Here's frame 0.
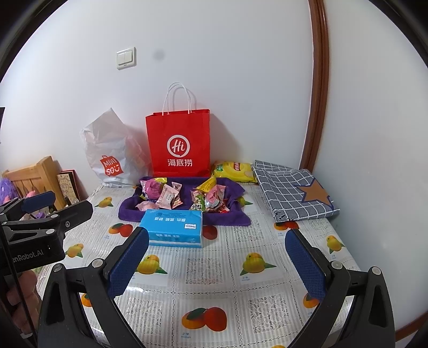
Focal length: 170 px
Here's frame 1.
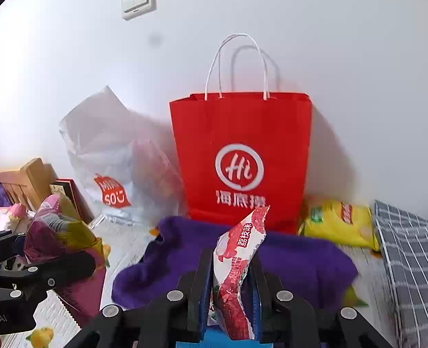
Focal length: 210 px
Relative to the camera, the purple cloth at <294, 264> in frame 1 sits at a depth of 329 mm.
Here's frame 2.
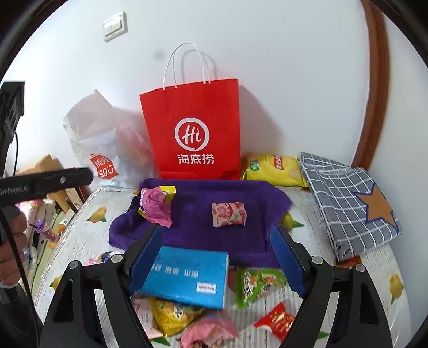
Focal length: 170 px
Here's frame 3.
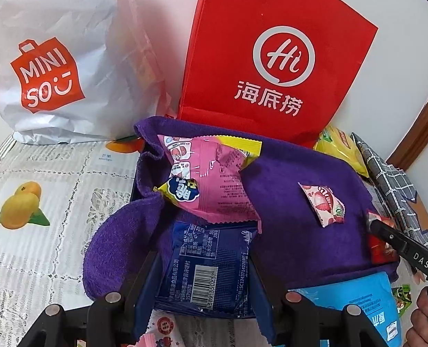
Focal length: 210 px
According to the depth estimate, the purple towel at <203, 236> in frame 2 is 320 mm from the camera.
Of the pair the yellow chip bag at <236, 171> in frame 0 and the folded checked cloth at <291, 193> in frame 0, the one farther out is the yellow chip bag.
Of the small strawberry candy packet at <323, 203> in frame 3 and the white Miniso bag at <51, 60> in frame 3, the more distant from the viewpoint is the small strawberry candy packet.
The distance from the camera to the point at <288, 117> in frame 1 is 280 mm.
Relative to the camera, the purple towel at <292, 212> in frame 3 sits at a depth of 242 mm.
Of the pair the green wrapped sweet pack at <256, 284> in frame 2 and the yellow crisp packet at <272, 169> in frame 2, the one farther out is the yellow crisp packet.
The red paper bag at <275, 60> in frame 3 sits 232 mm from the camera.
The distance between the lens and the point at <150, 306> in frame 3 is 75 mm.
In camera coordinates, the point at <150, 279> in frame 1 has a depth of 321 mm.
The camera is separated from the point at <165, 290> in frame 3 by 95 mm.
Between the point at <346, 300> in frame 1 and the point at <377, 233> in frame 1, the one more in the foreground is the point at <346, 300> in frame 1.
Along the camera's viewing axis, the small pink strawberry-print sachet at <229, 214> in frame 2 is 341 mm out.
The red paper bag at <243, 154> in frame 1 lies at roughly 339 mm from the camera.
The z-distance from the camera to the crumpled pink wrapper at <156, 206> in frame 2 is 331 mm.
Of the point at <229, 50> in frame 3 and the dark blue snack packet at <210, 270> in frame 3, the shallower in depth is the dark blue snack packet at <210, 270> in frame 3.
